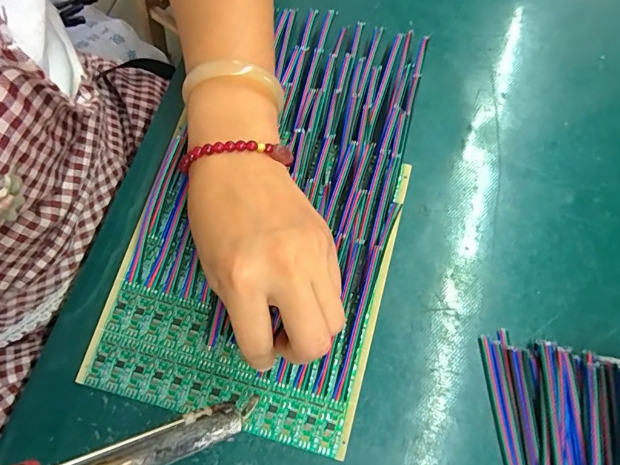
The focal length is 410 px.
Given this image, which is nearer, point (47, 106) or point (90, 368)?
point (47, 106)

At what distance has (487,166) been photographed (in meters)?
0.294

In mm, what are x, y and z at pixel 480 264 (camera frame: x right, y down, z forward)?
(114, 21, 278)

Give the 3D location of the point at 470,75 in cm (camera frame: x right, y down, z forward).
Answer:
(12.1, -11.9, 31.4)

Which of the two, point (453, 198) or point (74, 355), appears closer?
point (74, 355)

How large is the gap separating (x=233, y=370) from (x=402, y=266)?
127mm

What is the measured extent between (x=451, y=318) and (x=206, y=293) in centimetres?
15.8

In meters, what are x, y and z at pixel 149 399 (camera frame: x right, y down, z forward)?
(-0.096, 0.100, 0.244)

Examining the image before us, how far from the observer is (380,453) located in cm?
24.7

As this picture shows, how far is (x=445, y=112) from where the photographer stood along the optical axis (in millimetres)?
303

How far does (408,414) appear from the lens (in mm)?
253

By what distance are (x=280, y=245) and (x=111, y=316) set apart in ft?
0.433

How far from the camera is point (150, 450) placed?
0.599ft

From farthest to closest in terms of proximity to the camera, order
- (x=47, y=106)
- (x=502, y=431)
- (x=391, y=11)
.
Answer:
(x=391, y=11), (x=502, y=431), (x=47, y=106)

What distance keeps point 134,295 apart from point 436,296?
0.194m

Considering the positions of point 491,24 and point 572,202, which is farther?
point 491,24

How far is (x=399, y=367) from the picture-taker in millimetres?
260

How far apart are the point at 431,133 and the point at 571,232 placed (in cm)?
11.7

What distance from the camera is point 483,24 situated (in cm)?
32.2

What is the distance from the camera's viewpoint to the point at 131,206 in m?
0.272

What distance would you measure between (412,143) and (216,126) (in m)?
0.146

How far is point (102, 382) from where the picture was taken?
243 mm

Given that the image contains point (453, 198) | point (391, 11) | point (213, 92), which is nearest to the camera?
point (213, 92)
